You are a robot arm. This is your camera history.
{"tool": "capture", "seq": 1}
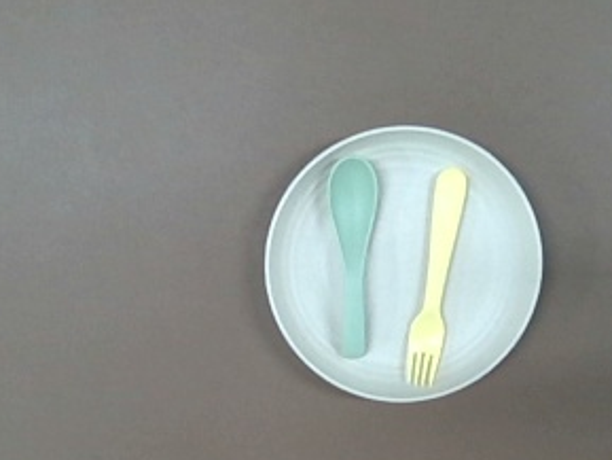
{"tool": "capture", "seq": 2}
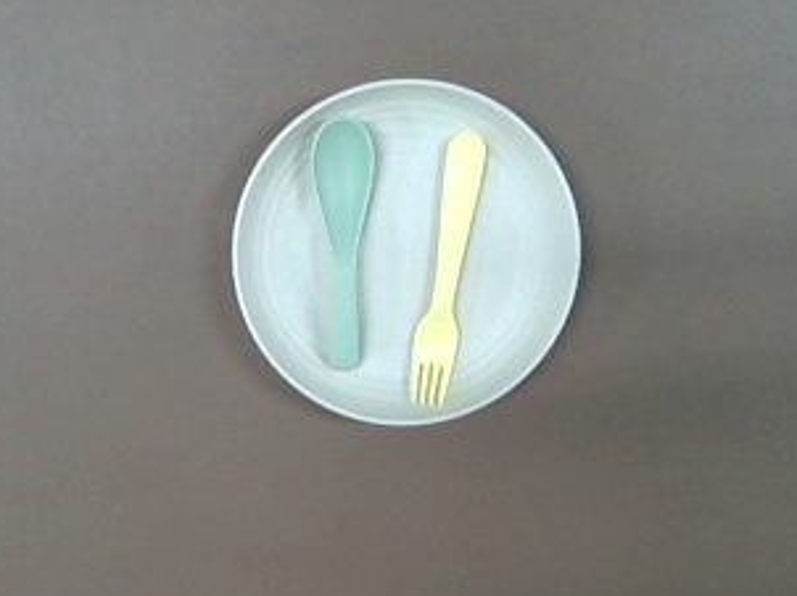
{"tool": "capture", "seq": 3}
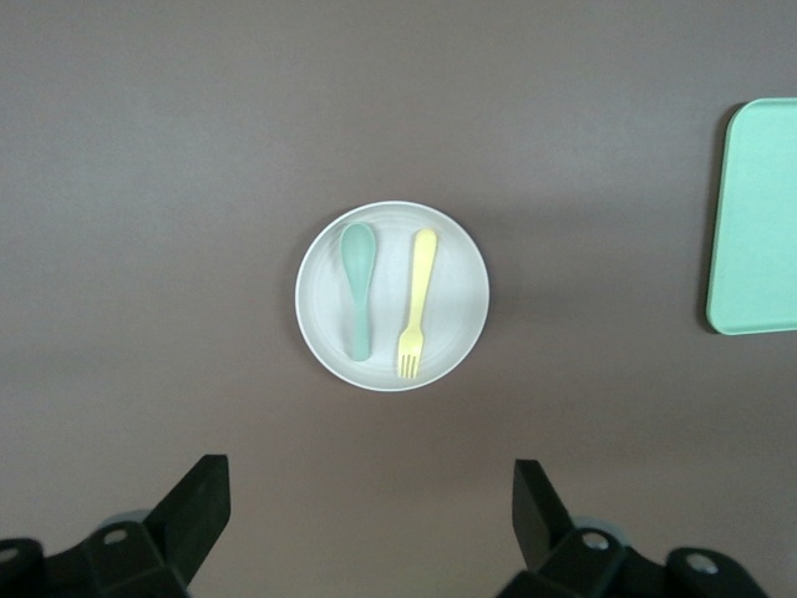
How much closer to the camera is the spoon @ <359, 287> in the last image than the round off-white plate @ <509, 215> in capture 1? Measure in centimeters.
10.2
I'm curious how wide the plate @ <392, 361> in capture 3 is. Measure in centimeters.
20.4
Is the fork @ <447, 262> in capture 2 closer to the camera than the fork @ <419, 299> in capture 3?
nope
